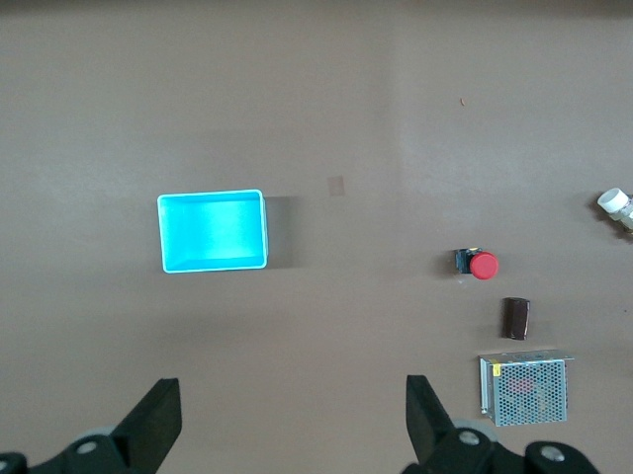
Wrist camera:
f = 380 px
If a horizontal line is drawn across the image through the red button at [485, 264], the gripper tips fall below it.
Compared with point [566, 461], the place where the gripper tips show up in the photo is higher.
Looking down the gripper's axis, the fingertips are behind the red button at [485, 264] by 0.36 meters.
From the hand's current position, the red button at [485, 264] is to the right.
